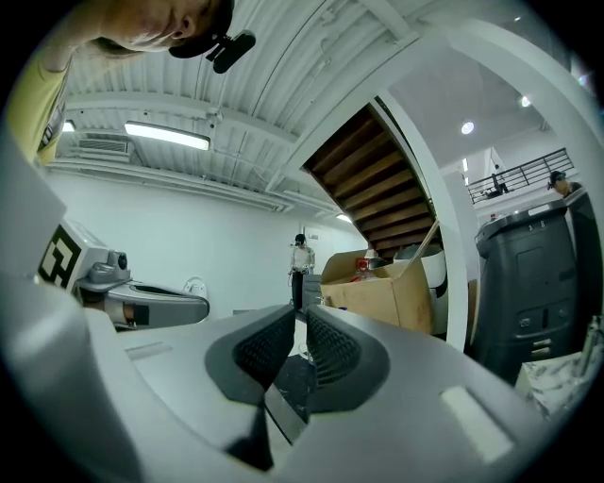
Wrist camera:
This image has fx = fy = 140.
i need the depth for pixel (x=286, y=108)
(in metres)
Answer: Approx. 1.3 m.
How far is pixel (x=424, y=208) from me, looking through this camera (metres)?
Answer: Approx. 1.6 m.
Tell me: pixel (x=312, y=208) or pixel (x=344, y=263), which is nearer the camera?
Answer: Pixel (x=344, y=263).
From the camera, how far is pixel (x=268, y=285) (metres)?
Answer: Approx. 2.7 m.
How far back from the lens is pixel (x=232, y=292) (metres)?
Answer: Approx. 2.3 m.
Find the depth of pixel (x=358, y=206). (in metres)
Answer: Approx. 2.2 m.
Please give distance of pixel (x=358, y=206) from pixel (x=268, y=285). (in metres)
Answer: Approx. 2.2 m.
